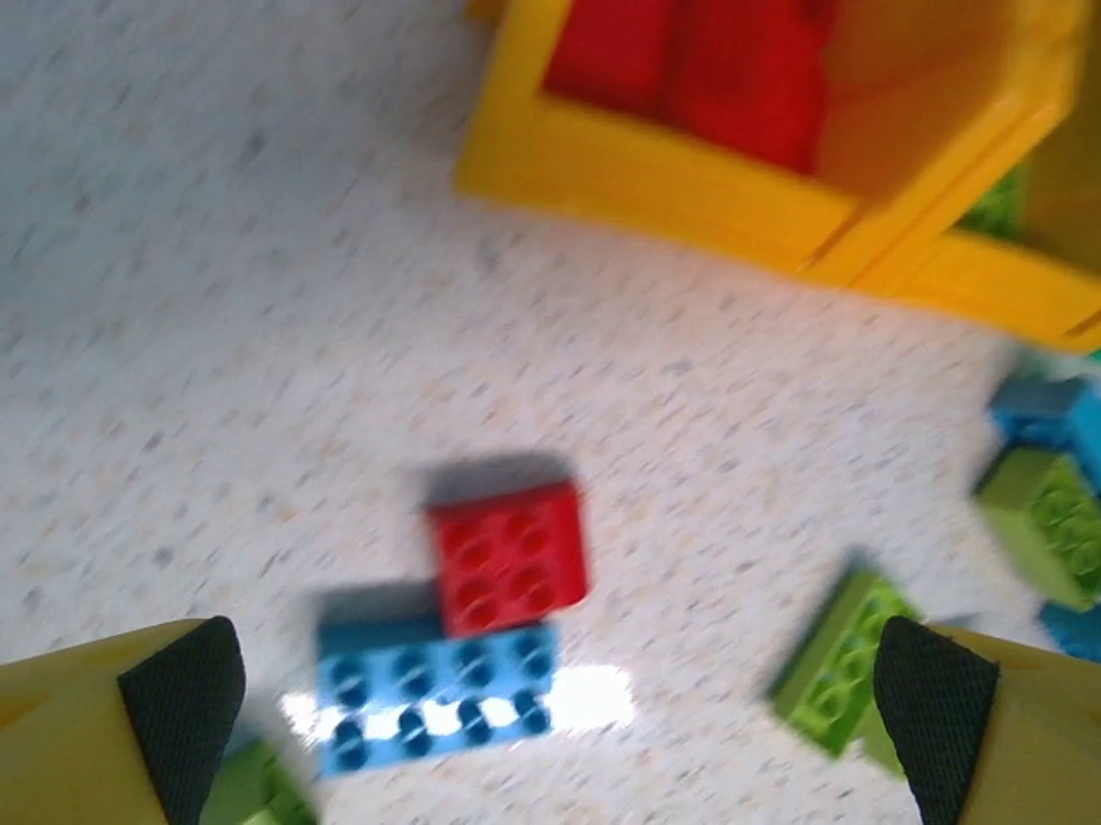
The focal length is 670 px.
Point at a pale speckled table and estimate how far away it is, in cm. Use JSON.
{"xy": [207, 311], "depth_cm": 16.4}
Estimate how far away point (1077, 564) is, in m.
0.26
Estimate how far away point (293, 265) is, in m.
0.17
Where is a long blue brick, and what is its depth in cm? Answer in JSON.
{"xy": [434, 688], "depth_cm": 17.1}
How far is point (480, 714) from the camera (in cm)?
17.8
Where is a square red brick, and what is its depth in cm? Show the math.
Pixel: (508, 554)
Edge pixels: (437, 574), (583, 544)
Span in pixels = √((583 − 437)² + (574 − 544)²) = 149 px
Physical span ≈ 4.3 cm
Distance from the camera = focal length × physical span ÷ span in pixels = 670 × 4.3 ÷ 149 = 19.3 cm
